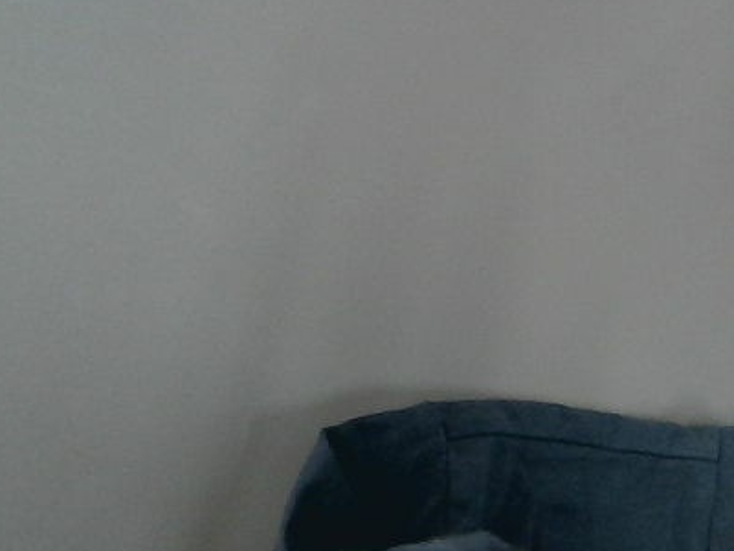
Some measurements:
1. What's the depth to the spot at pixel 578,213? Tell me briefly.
From the lens, the spot at pixel 578,213 is about 32.4 cm away.
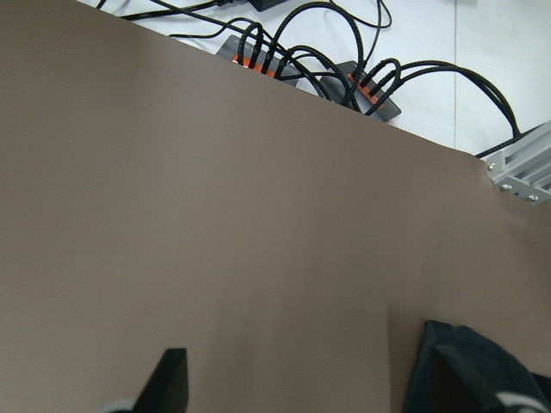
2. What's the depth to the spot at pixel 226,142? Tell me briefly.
From the lens, the spot at pixel 226,142 is about 33.4 cm away.
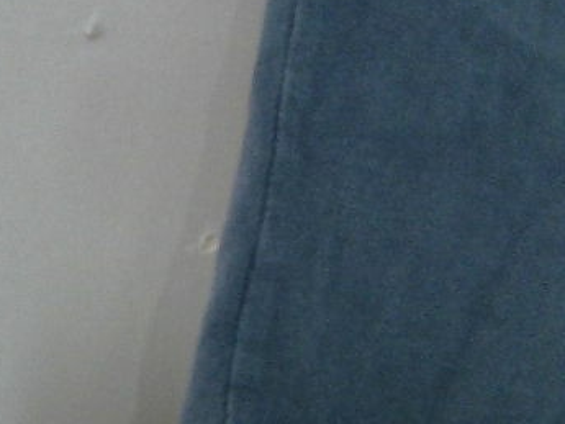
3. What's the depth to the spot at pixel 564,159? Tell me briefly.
From the lens, the spot at pixel 564,159 is about 21.6 cm away.
